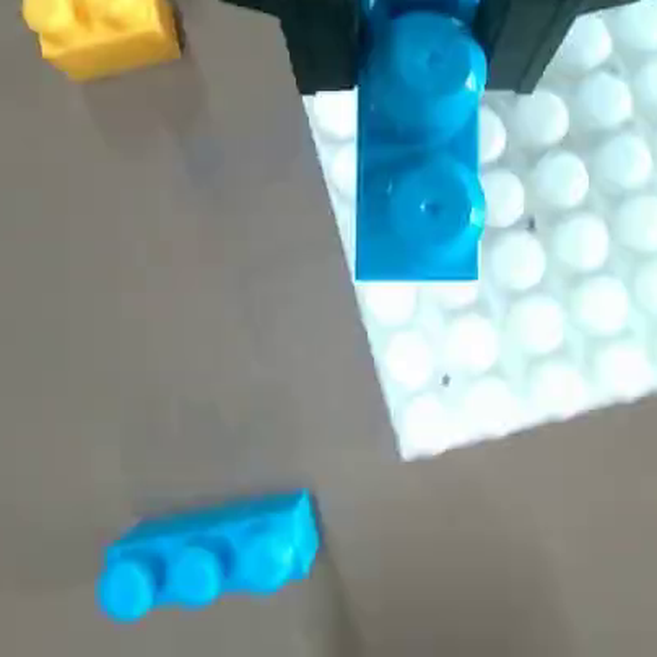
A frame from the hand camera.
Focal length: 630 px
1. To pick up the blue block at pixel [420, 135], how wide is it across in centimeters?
2.5
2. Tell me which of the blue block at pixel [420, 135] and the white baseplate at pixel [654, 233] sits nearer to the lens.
blue block
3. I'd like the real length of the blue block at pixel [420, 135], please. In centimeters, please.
5.5
